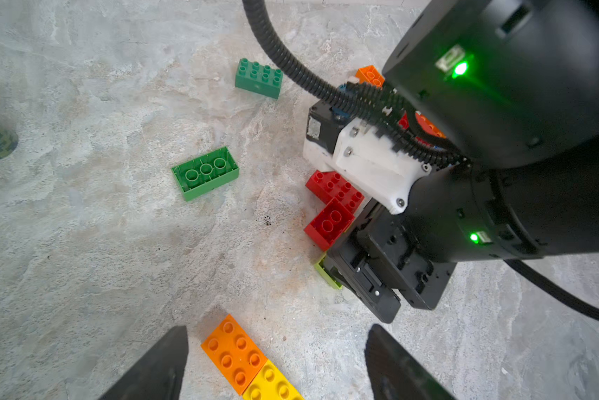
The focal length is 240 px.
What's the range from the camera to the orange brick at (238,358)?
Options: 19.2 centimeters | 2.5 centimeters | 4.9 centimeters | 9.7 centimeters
19.2 centimeters
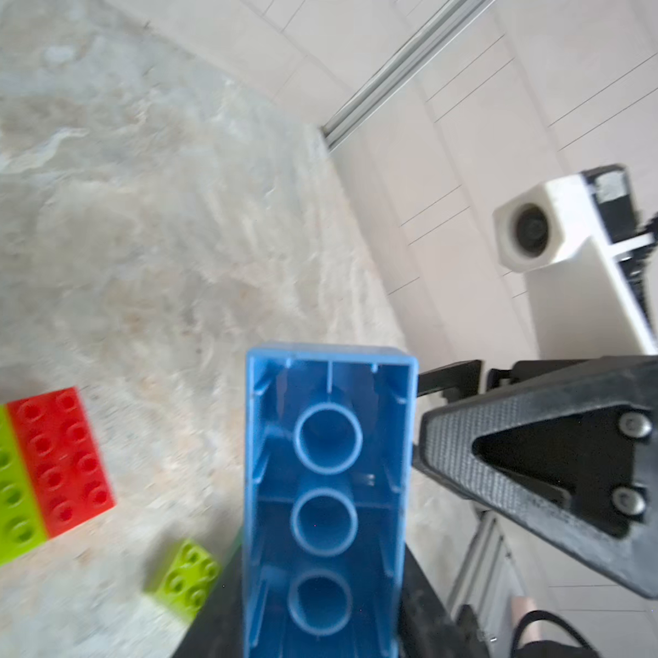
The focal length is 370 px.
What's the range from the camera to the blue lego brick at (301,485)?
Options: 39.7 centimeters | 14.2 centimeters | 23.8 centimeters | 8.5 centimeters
8.5 centimeters
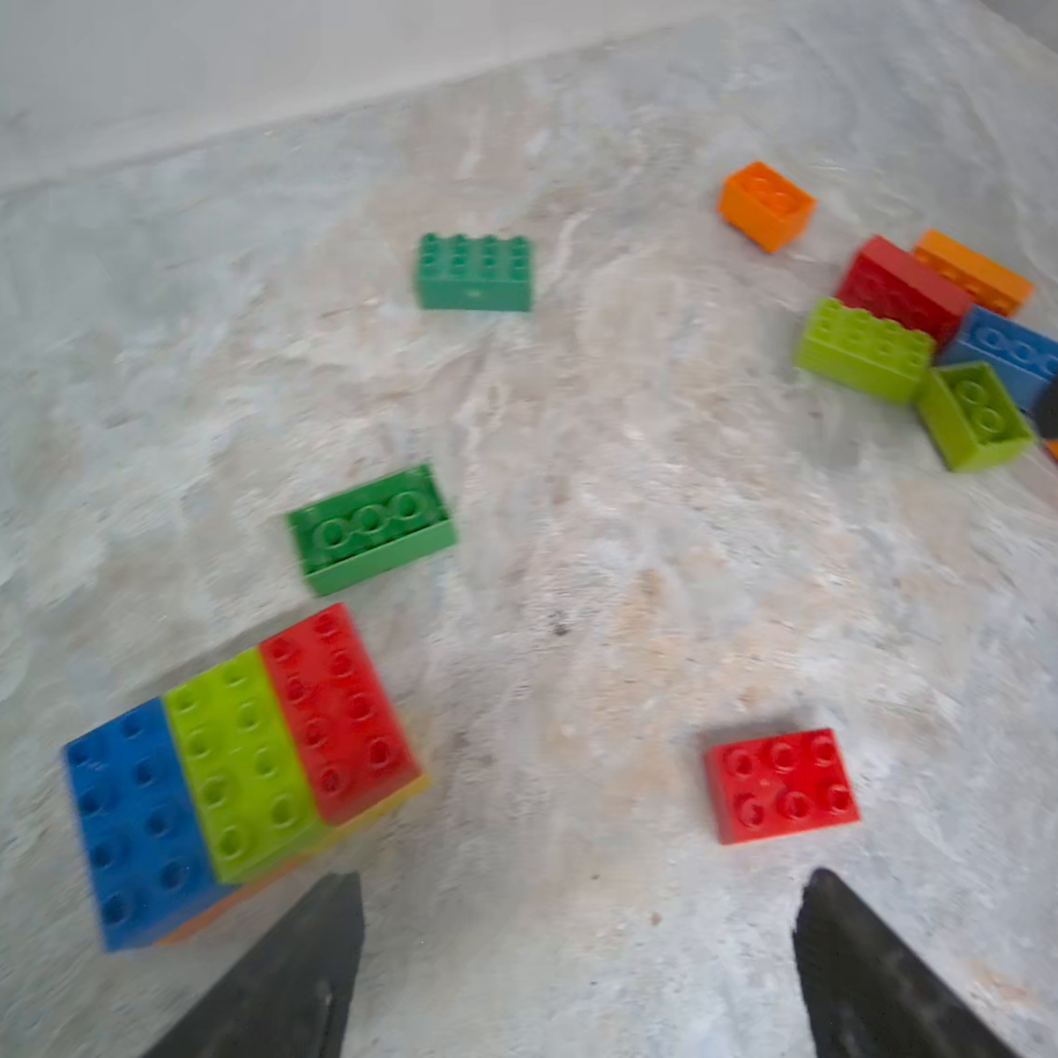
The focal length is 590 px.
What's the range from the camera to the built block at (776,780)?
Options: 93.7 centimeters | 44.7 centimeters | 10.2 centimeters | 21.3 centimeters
21.3 centimeters
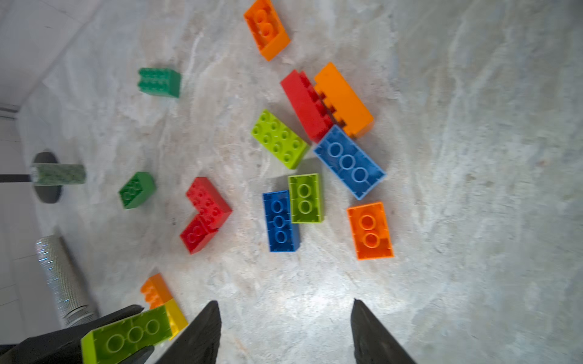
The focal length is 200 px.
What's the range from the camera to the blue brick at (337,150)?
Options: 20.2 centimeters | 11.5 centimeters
20.2 centimeters
